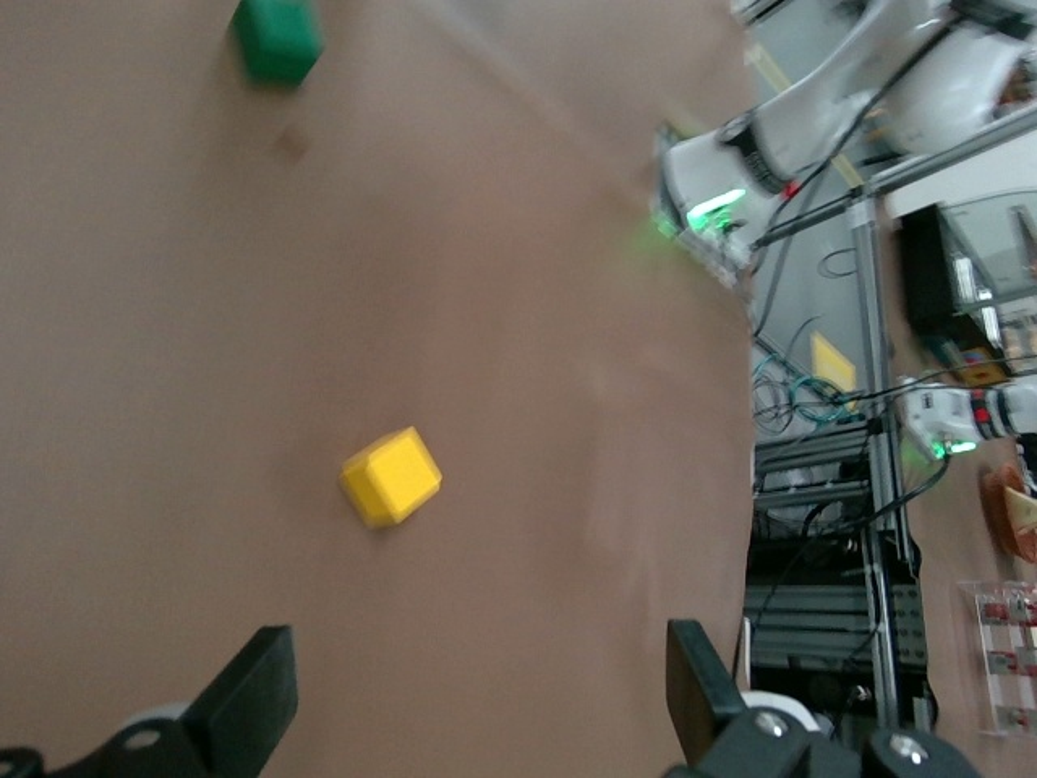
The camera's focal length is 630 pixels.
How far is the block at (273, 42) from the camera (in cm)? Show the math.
Real span: about 6.8 cm
Opposite edges: (240, 42), (323, 42)
Span in the image = 323 - 240 = 83 px
Depth = focal length * real span / span in the image = 630 * 6.8 / 83 = 51.6 cm
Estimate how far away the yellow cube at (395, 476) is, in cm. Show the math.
Real span: about 7.0 cm
Opposite edges: (354, 503), (430, 455)
Span in the image = sqrt((430 - 354)^2 + (503 - 455)^2) = 90 px
Depth = focal length * real span / span in the image = 630 * 7.0 / 90 = 49.0 cm
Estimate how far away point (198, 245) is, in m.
0.476
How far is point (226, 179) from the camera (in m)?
0.502
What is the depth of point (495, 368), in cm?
64.8
